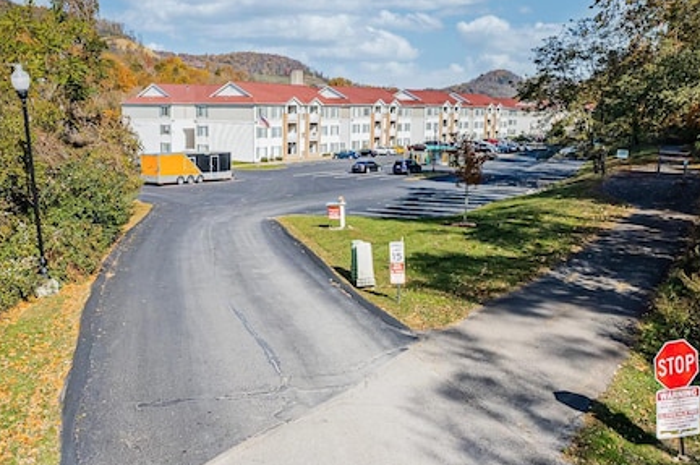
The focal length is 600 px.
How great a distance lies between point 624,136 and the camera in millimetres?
26114

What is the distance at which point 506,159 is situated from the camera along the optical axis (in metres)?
71.8

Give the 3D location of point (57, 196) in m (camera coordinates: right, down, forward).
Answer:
(-10.20, -1.25, 20.23)

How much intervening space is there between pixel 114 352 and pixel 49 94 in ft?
70.5

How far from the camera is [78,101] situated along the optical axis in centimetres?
2978

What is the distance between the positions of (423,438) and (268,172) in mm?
48807

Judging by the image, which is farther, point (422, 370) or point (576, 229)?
point (576, 229)

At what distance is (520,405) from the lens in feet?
31.7

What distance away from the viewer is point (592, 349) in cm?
1190

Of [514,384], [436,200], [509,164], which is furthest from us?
[509,164]

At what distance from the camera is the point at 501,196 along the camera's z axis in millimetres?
38745

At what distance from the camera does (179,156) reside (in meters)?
43.6

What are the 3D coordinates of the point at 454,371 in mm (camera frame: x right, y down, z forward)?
(1832, 2478, 10855)

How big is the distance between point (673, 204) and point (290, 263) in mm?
15961

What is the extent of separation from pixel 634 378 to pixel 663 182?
75.0ft

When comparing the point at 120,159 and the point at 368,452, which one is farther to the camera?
the point at 120,159

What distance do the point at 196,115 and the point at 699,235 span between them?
202 feet

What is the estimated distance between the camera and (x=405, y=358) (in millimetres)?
11362

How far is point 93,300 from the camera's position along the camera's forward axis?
1465cm

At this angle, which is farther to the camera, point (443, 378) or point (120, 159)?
point (120, 159)

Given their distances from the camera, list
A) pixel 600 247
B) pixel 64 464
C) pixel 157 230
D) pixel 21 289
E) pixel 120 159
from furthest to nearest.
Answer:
pixel 120 159 → pixel 157 230 → pixel 600 247 → pixel 21 289 → pixel 64 464

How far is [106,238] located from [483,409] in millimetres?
15442

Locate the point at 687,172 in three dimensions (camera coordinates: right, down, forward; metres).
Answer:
(17.42, -3.07, 33.26)
